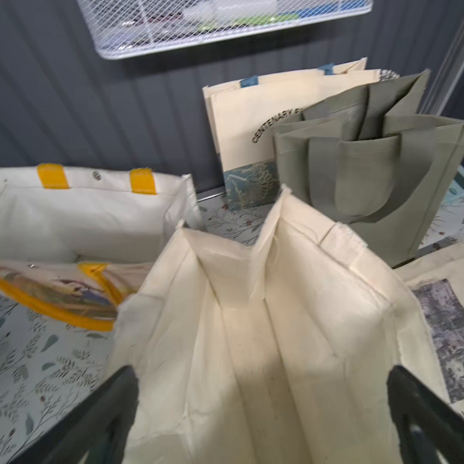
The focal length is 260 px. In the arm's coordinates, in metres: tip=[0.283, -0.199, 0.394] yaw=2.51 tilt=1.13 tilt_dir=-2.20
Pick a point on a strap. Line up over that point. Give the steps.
Strap: at (417, 139)
Where the gripper would land: (262, 430)
Error right in the picture: about 0.192 m
Error up in the picture: about 0.258 m
Picture right, in the arm's axes = (cos(yaw), sin(yaw)) = (cos(2.51), sin(2.51)) = (-0.807, 0.590)
Picture up, in the arm's axes = (-sin(yaw), cos(yaw)) = (-0.590, -0.807)
Move = error right * picture right + error up * picture up = 0.192 * (-0.807, 0.590) + 0.258 * (-0.590, -0.807) = (-0.307, -0.095) m
Goal = tip + move = (0.283, -0.199) + (-0.307, -0.095) = (-0.024, -0.294) m
Distance to move = sqrt((-0.307)^2 + (-0.095)^2) = 0.321 m
Lined up to begin with (within 0.02 m)? 0.321 >= 0.02, so no
